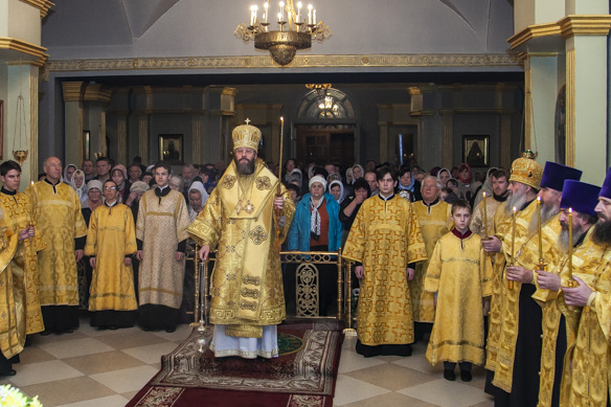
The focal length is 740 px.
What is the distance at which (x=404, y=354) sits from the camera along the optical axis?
687cm

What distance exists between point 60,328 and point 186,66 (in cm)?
639

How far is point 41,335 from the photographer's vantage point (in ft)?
23.7

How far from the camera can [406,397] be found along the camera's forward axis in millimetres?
5677

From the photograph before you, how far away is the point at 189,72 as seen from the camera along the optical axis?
1260 centimetres

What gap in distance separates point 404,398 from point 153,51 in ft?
28.6

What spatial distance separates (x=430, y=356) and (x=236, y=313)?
1.59 meters

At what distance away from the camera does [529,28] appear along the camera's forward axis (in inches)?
257

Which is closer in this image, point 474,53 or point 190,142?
point 474,53

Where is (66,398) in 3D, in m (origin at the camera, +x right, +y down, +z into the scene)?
(-1.73, 1.41, 5.29)

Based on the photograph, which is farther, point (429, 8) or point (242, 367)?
point (429, 8)

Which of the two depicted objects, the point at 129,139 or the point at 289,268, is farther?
the point at 129,139

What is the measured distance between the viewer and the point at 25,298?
20.4ft

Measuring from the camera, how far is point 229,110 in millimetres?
18860

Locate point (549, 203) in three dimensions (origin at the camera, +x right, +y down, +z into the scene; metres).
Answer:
(1.43, -0.01, 4.50)

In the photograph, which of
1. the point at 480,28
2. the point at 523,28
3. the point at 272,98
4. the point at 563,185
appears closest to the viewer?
the point at 563,185

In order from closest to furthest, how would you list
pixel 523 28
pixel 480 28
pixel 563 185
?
pixel 563 185, pixel 523 28, pixel 480 28

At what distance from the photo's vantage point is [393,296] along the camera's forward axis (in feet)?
22.2

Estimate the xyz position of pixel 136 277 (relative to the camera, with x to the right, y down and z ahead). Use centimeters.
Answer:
(-180, 79, 779)

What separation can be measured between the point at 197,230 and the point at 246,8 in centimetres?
741

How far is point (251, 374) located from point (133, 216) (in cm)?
256

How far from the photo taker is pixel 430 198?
7.15 metres

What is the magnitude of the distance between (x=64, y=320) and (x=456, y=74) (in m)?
8.53
